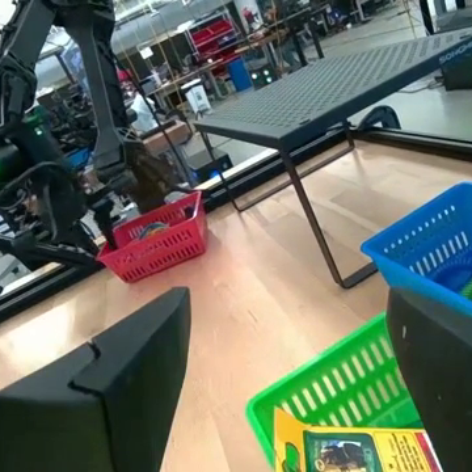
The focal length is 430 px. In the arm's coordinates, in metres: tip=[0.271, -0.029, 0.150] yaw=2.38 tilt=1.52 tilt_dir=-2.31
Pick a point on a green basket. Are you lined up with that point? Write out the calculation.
Green basket: pixel (344, 391)
Going straight down, the gripper lands: below the image
Error right in the image: about -0.012 m
Error up in the image: about 0.101 m
Image right, in the arm's axes = (cos(yaw), sin(yaw)) = (cos(2.38), sin(2.38)) = (-0.724, 0.690)
Image up, in the arm's axes = (-sin(yaw), cos(yaw)) = (-0.690, -0.724)
Move = error right * image right + error up * image up = -0.012 * (-0.724, 0.690) + 0.101 * (-0.690, -0.724) = (-0.061, -0.081) m
Target = tip + move = (0.271, -0.029) + (-0.061, -0.081) = (0.210, -0.110) m
Distance to move = sqrt((-0.061)^2 + (-0.081)^2) = 0.101 m
Lined up (within 0.02 m)? 0.101 >= 0.02, so no
